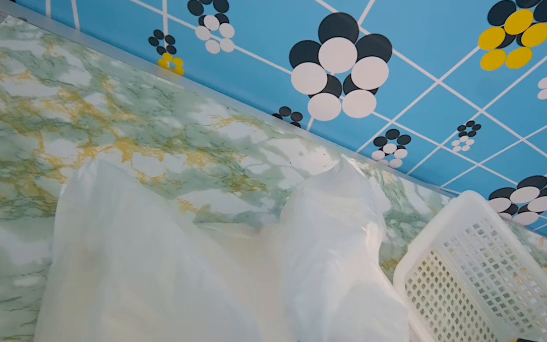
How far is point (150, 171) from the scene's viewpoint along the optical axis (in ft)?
1.36

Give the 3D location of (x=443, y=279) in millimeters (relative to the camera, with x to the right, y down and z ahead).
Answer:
(272, 160, 511)

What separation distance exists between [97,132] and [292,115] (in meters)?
0.28

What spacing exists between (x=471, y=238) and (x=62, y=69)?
23.58 inches

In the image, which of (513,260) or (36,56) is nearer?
(36,56)

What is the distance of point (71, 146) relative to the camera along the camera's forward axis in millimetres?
394

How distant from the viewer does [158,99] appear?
469 mm

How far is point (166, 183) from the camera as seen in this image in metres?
0.41

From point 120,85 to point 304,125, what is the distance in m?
0.28

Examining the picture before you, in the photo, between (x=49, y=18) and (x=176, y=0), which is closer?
(x=176, y=0)

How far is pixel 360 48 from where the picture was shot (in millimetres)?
461

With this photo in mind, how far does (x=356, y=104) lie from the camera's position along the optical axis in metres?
0.53

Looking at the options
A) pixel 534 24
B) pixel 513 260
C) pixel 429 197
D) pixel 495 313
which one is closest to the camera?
pixel 534 24

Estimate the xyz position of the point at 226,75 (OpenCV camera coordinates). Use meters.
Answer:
(-0.068, -0.136, 0.524)

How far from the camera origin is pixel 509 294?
48.0 cm

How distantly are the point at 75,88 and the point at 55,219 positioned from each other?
175 mm

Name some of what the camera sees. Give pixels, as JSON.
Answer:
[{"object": "bag", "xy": [145, 303]}]

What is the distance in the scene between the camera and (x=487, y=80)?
47.0 cm
